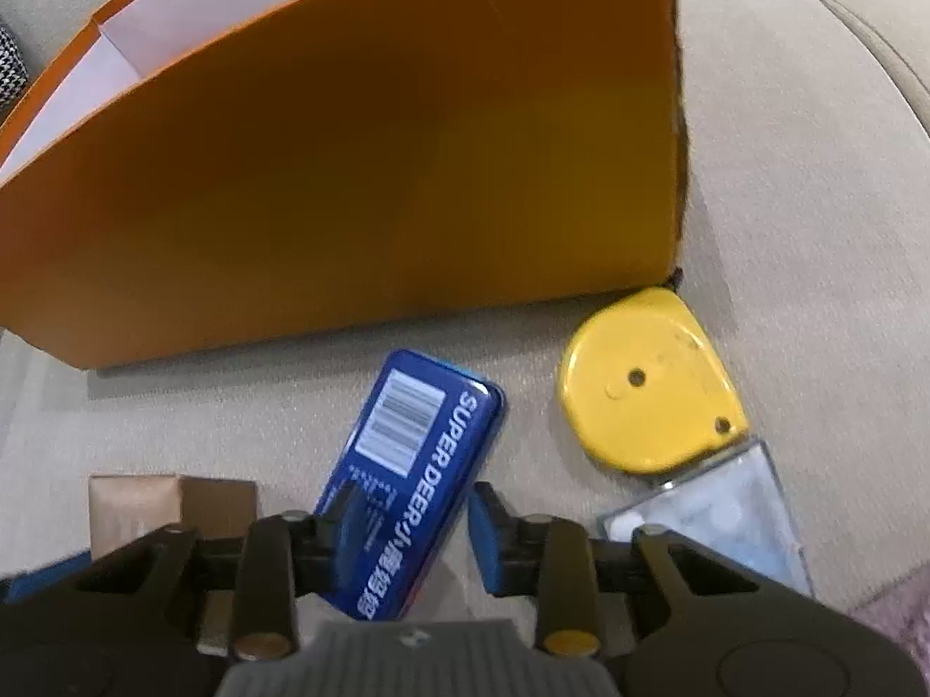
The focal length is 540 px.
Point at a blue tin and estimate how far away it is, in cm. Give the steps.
Location: (417, 479)
Opposite edges: (338, 460), (455, 516)
Size in pixels = sqrt((455 - 338)^2 + (516 - 460)^2) = 130 px
True size ≈ 4.3 cm
Depth = focal length * true size / size in pixels = 540 * 4.3 / 130 = 17.9 cm
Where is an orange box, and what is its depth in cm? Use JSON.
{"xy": [358, 163], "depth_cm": 11.6}
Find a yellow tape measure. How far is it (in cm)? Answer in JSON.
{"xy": [653, 381], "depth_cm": 14.4}
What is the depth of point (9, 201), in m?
0.119
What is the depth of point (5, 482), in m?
0.280
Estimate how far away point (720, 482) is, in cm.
11.5
